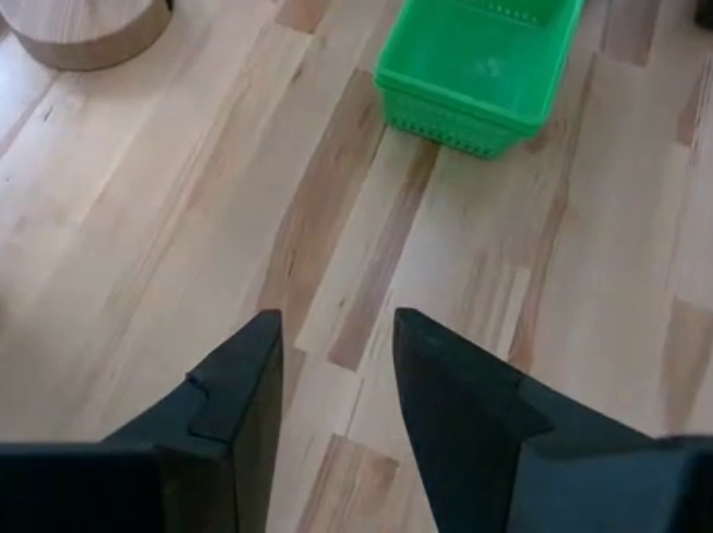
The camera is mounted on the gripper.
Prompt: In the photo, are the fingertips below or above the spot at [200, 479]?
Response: Above.

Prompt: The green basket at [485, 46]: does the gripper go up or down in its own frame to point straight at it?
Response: Up.

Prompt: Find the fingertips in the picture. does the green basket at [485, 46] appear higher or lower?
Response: Higher.

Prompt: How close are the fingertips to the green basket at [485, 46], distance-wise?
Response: Around 40.4 centimetres.

